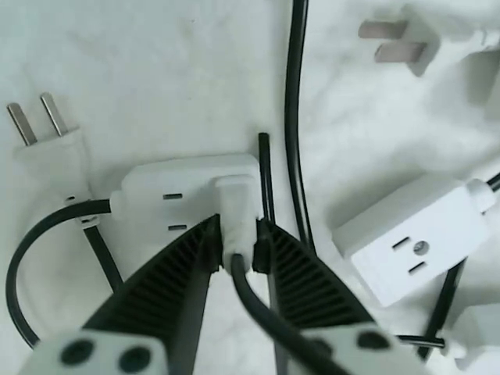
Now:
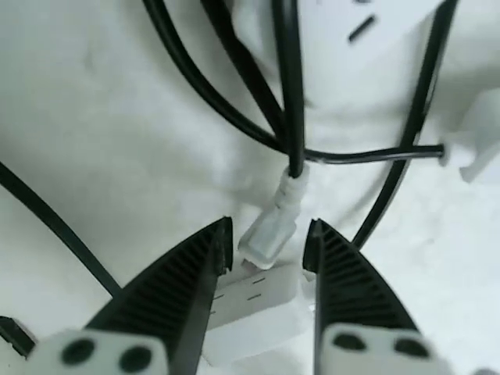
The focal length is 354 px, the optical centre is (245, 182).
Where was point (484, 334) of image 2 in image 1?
out of view
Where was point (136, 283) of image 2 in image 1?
on the gripper
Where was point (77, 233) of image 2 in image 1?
hidden
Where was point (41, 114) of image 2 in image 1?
hidden
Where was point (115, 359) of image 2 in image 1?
on the gripper
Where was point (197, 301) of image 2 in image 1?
on the gripper
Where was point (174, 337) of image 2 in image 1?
on the gripper
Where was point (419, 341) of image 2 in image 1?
on the gripper
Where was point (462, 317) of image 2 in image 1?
out of view
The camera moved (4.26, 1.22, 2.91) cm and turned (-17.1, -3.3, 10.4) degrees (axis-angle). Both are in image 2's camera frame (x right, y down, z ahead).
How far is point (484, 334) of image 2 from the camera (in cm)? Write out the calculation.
Same point in image 1: out of view, so can't triangulate
Estimated depth ≈ 19.6 cm
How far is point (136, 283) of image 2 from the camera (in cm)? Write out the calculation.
Same point in image 1: it moves with the camera, so can't triangulate
Estimated depth ≈ 9.7 cm
